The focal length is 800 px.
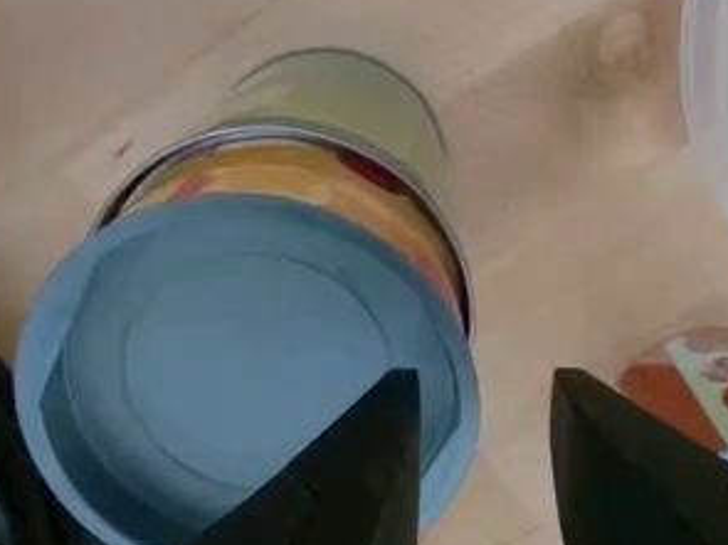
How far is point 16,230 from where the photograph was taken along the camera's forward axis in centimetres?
23.8

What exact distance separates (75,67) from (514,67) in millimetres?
117

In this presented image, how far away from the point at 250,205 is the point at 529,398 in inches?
6.48

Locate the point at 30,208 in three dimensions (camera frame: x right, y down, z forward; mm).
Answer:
(-96, -18, 234)

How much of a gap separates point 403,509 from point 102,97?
0.173 meters

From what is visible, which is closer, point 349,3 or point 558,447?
point 558,447

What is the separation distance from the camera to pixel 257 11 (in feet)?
0.683

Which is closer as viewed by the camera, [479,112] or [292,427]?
[292,427]

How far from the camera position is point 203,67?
8.46 inches

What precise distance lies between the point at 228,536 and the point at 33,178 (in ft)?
0.633

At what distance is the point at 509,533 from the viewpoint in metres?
0.275

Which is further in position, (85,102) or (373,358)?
(85,102)

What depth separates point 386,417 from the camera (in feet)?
0.290

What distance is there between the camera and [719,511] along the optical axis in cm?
6.5

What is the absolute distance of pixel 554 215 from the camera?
22.7 cm

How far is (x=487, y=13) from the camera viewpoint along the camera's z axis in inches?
8.07

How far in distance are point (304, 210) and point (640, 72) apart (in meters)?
0.136

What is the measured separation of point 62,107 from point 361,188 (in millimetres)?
133

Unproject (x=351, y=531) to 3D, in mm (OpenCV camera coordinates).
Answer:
(-1, 21, 64)

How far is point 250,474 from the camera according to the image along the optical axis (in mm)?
129

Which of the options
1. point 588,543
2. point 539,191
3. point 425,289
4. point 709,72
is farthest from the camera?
point 539,191

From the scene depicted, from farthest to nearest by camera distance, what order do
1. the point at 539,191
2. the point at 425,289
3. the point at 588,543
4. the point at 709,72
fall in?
the point at 539,191, the point at 709,72, the point at 425,289, the point at 588,543

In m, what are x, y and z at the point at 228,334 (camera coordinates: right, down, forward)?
(-0.020, 0.009, 0.122)
